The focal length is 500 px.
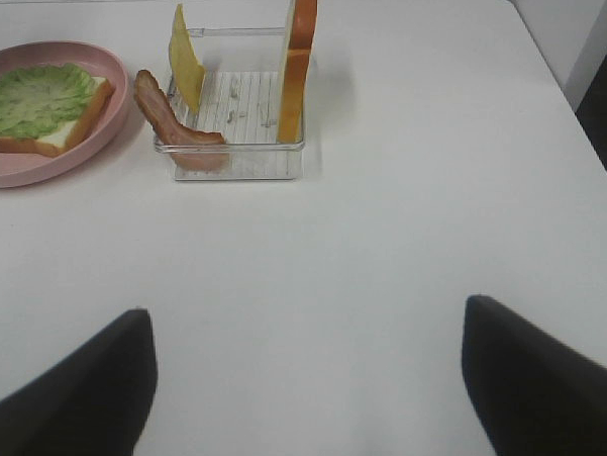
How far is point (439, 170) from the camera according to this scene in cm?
47.8

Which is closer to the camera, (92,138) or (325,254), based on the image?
(325,254)

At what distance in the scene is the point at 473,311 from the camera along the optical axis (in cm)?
11.4

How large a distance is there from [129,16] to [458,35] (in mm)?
418

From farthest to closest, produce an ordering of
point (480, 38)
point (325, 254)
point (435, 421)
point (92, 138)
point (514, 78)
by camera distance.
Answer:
point (480, 38), point (514, 78), point (92, 138), point (325, 254), point (435, 421)

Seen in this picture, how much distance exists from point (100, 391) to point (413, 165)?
0.426 metres

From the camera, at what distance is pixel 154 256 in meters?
0.423

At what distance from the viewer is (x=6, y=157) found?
49.1cm

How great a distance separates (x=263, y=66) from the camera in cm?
57.7

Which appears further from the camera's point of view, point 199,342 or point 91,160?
point 91,160

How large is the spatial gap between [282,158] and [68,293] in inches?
8.18

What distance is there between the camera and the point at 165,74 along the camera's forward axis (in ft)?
1.868

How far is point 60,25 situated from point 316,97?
35.6 centimetres

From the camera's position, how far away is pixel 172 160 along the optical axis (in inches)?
18.02

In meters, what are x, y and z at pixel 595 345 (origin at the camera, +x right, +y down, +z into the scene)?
(0.209, 0.083, 0.370)

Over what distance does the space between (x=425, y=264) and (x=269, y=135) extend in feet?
0.680

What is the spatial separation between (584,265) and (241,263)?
276mm

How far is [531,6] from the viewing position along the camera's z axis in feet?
2.013

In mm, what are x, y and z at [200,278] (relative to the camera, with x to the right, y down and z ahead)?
(-83, 41, 409)

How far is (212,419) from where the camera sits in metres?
0.342

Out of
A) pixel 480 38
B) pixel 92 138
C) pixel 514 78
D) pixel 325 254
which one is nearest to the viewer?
pixel 325 254

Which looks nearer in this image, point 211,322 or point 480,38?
point 211,322

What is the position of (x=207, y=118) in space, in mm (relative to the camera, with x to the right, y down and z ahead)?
(-101, -115, 529)
